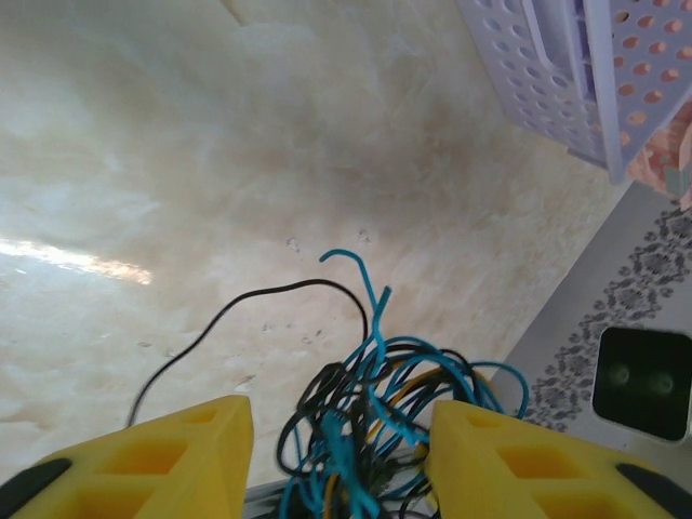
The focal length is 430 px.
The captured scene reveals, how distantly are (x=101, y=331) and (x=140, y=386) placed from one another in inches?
1.67

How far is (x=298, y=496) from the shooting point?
37.6 cm

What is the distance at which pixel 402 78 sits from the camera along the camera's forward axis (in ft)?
0.693

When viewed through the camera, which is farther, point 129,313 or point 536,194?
point 536,194

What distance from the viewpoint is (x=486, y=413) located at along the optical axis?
8.3 centimetres

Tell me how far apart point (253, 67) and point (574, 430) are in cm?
65.8

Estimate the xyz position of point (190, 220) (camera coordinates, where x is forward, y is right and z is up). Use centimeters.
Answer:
(17.8, -6.2, 1.8)

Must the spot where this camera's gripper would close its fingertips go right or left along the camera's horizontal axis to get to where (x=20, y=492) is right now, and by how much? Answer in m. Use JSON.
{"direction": "left", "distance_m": 0.044}

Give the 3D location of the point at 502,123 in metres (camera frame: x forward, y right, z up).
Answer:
(0.289, 0.111, 0.095)

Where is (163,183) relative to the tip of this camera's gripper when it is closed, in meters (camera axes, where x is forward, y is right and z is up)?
(0.069, -0.068, 0.065)

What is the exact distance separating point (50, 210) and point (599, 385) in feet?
0.728

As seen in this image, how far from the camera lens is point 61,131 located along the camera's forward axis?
13.3 centimetres

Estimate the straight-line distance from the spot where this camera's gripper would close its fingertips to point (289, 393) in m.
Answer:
0.211

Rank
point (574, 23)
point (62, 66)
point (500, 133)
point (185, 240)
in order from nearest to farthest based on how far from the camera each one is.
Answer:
1. point (62, 66)
2. point (574, 23)
3. point (185, 240)
4. point (500, 133)

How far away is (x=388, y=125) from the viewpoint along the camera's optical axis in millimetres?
222

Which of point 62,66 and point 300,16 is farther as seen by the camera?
point 300,16

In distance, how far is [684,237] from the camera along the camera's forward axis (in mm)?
578

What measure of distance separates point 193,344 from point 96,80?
0.128 m

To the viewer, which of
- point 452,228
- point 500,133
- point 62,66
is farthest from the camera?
point 452,228

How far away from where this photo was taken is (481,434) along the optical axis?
0.074m

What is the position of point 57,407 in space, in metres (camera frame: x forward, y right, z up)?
(0.183, -0.122, -0.063)

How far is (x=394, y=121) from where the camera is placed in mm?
223

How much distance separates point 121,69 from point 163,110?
1.8 cm

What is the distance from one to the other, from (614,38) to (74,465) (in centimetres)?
34.3

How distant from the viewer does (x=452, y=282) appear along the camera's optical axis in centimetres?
36.7

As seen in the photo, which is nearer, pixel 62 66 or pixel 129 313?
pixel 62 66

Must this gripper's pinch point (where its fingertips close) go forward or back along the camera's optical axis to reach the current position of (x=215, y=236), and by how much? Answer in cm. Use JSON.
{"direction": "forward", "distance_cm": 9.6}
